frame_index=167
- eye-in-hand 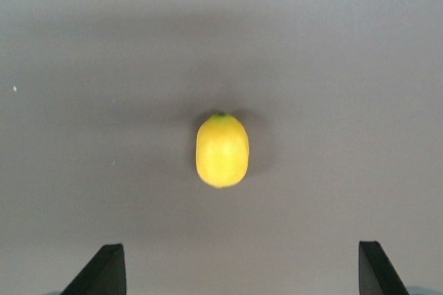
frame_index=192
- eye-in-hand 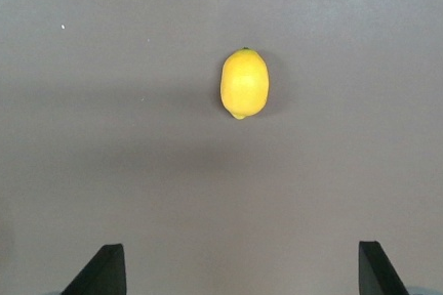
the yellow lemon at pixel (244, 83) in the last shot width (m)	0.060
